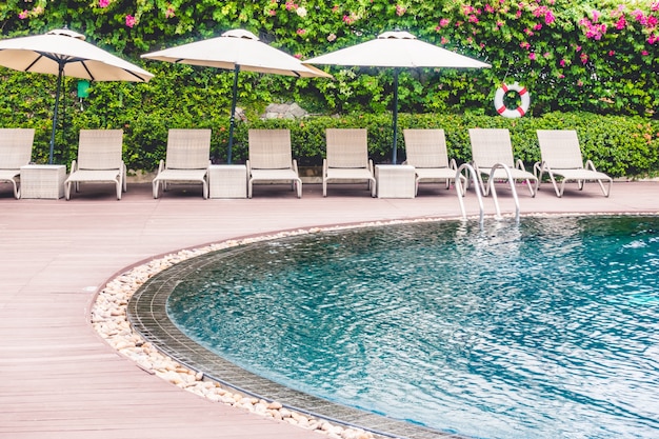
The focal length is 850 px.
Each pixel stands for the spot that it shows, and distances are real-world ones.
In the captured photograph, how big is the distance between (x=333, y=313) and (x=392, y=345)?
2.66 ft

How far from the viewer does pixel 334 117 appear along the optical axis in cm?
1387

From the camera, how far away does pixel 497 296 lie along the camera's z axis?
6.20 metres

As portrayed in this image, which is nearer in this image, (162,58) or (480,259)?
(480,259)

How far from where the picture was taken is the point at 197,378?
4262 millimetres

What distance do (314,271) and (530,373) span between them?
2.77 metres

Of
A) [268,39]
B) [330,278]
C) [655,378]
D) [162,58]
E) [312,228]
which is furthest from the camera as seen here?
[268,39]

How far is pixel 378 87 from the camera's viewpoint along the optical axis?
545 inches

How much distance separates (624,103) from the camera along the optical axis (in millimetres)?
14594

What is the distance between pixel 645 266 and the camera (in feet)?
24.1

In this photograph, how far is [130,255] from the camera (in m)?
7.32

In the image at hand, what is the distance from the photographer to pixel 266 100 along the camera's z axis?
1373 cm

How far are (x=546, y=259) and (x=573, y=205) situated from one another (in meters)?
3.75

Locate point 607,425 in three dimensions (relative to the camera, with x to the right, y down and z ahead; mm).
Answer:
(1249, 925, 3830)

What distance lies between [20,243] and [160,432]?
16.2 ft

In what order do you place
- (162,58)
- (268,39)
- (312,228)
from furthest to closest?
(268,39)
(162,58)
(312,228)

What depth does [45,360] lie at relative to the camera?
4.36 meters

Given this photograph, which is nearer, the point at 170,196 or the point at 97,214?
the point at 97,214

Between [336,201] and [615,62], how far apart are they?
6.20 meters

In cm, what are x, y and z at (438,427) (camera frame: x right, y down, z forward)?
(48, 91, 374)

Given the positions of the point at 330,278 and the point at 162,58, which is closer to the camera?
the point at 330,278

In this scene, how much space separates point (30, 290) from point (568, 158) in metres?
8.75

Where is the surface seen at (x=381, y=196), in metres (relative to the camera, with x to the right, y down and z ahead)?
(0.71, -0.32, 11.68)
